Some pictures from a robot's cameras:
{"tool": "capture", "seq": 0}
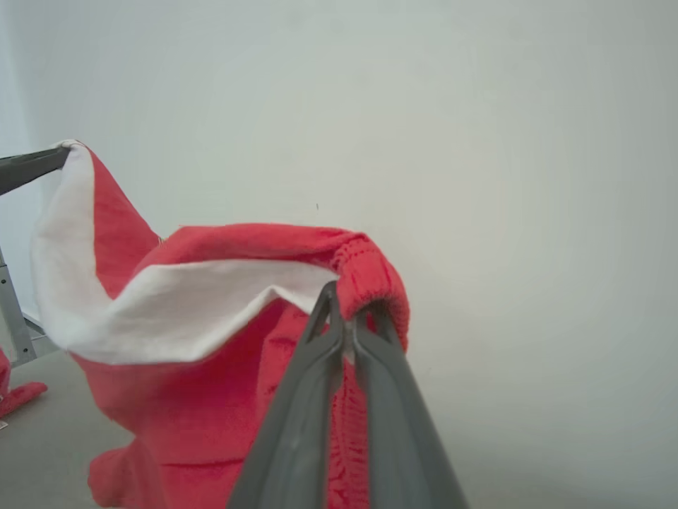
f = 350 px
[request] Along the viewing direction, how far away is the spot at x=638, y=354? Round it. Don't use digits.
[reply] Thirty-five centimetres
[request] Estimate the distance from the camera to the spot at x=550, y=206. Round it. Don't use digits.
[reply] Thirty-eight centimetres
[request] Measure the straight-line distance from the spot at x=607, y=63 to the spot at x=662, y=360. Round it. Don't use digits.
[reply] Thirty-two centimetres
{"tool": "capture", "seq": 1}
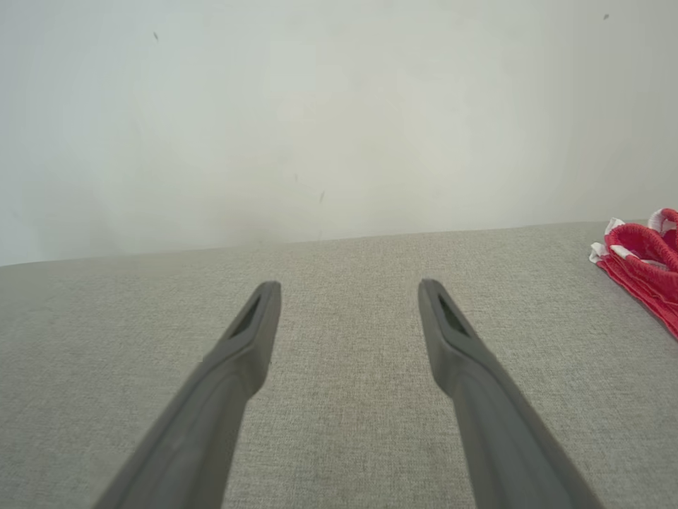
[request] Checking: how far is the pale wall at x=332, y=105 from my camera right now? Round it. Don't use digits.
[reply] Fifty centimetres
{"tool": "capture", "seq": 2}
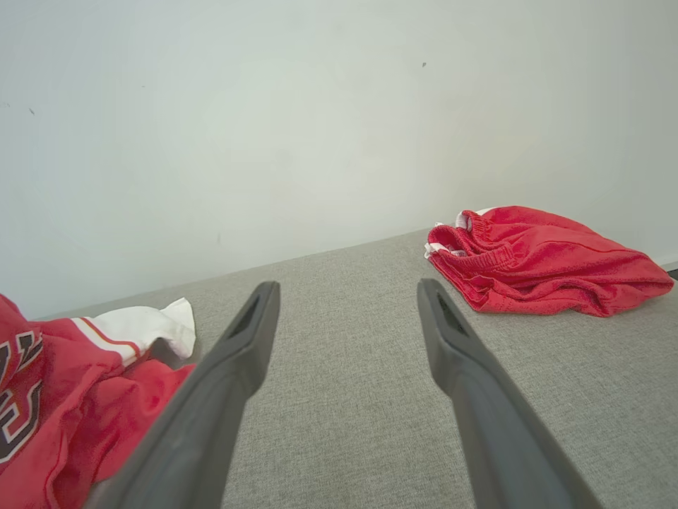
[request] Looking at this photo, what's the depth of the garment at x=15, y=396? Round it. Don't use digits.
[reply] Twenty-two centimetres
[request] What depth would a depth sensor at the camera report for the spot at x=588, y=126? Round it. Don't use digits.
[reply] Fifty-eight centimetres
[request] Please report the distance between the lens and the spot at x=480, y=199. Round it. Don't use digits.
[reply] Sixty-one centimetres
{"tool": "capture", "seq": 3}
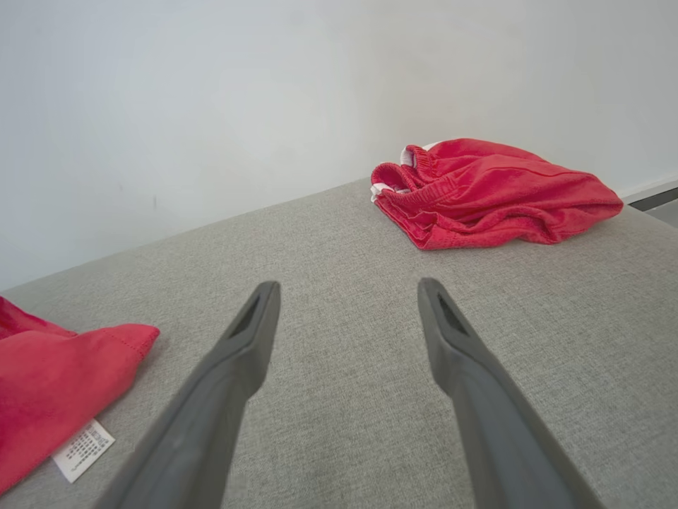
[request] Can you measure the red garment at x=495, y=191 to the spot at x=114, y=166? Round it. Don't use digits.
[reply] Fifty-two centimetres
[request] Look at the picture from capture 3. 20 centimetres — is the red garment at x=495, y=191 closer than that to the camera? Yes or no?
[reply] No
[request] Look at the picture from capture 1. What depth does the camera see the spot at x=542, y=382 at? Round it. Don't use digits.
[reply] Eighteen centimetres
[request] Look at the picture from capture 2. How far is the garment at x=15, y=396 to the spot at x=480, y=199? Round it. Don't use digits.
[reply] Sixty-three centimetres
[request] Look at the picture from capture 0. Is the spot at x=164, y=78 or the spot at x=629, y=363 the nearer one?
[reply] The spot at x=629, y=363
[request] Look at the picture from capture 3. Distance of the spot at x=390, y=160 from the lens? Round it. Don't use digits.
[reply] Sixty centimetres
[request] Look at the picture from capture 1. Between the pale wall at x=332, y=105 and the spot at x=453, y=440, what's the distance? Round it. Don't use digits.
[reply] Forty-five centimetres
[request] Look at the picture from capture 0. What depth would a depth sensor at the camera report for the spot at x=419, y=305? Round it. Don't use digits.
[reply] Forty-nine centimetres
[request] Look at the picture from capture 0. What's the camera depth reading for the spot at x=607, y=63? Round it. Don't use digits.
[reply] Thirty-four centimetres
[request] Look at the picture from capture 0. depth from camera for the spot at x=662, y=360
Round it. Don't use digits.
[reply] Thirty-four centimetres
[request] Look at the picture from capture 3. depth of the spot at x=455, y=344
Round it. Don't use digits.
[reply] Eight centimetres
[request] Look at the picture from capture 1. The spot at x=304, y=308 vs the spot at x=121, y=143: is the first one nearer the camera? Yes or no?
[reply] Yes
